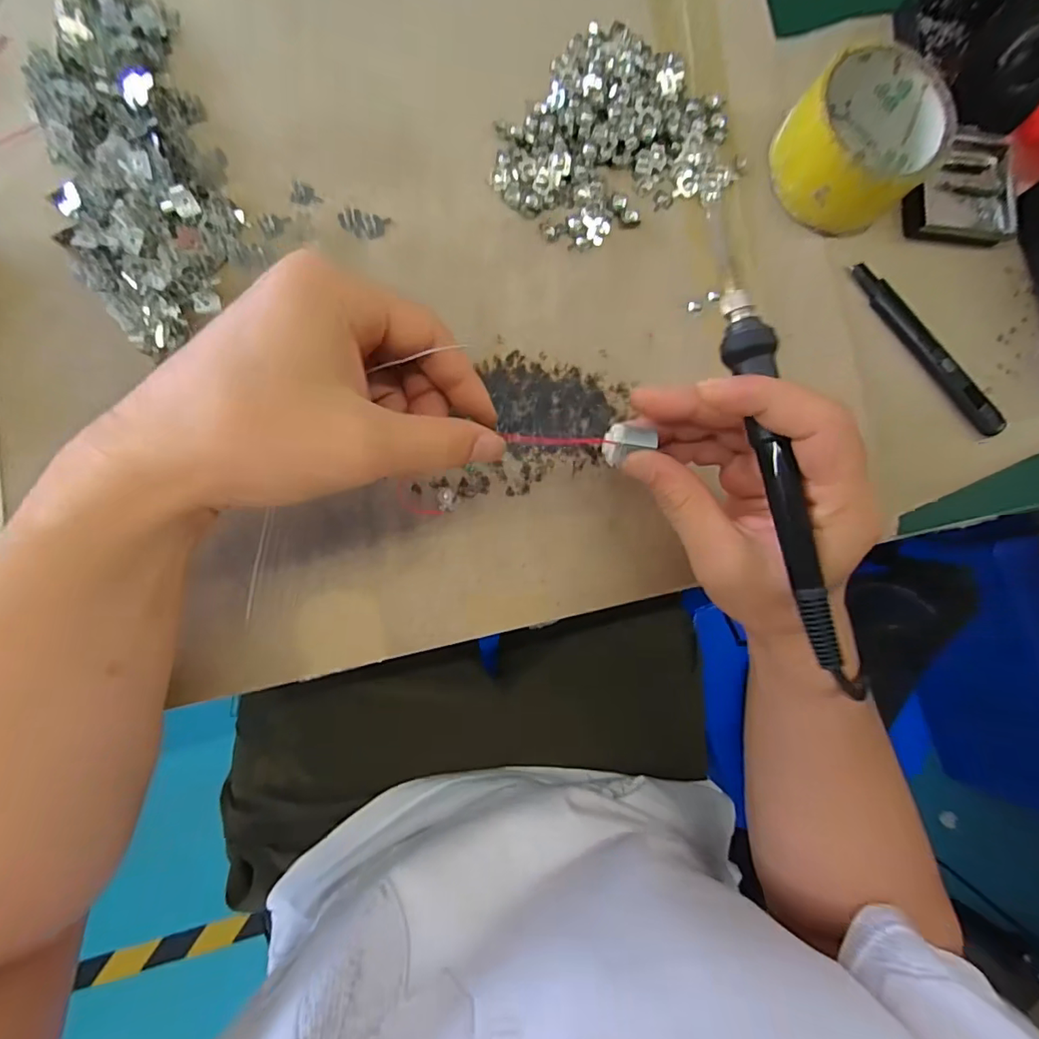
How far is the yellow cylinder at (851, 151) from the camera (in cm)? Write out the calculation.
Edges: (931, 64), (785, 212)
True size ≈ 12.4 cm
Apparent size = √((931 − 785)² + (212 − 64)²) = 208 px
Focal length ≈ 530 px
Depth = focal length × true size ÷ apparent size = 530 × 12.4 ÷ 208 = 31.6 cm
